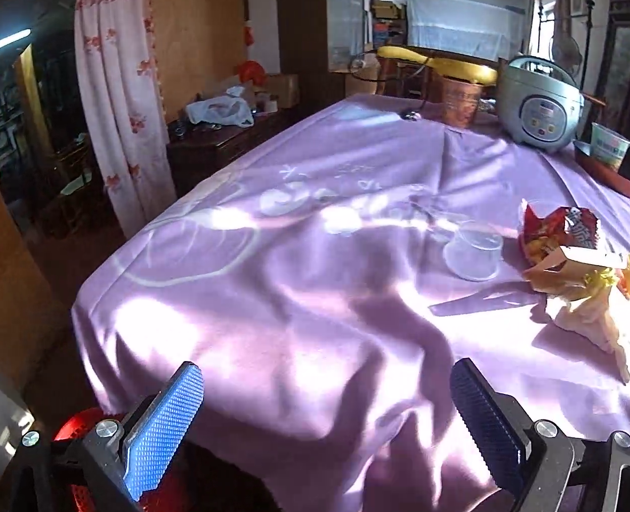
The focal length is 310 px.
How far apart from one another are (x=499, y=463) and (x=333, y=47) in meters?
2.73

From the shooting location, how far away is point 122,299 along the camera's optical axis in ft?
0.72

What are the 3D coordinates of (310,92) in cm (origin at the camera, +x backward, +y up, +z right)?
(-226.1, 132.6, -4.9)

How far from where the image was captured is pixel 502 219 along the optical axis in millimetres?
312

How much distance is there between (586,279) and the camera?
7.73 inches

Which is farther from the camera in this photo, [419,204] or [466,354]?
[419,204]

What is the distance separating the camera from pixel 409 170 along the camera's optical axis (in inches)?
16.03

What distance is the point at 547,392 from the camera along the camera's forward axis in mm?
135

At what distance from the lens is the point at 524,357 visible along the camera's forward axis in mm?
175

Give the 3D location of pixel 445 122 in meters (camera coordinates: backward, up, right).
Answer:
(-0.640, 0.321, 0.304)

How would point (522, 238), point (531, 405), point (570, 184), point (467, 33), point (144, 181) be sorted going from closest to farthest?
point (531, 405)
point (522, 238)
point (570, 184)
point (144, 181)
point (467, 33)

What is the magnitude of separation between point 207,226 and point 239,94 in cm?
188.4

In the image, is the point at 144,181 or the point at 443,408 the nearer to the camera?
the point at 443,408

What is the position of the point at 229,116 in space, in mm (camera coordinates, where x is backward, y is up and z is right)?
(-1752, 872, -533)

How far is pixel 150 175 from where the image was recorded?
1646 mm

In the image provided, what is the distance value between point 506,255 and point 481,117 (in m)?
0.64

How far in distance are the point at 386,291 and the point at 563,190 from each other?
0.41 metres

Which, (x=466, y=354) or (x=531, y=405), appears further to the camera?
(x=466, y=354)

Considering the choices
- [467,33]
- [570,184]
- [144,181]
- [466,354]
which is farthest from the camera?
[467,33]

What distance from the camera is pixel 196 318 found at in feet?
0.67

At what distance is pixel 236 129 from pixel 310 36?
1.05 m

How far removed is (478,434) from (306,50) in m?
2.61

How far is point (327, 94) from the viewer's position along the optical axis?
2234 mm
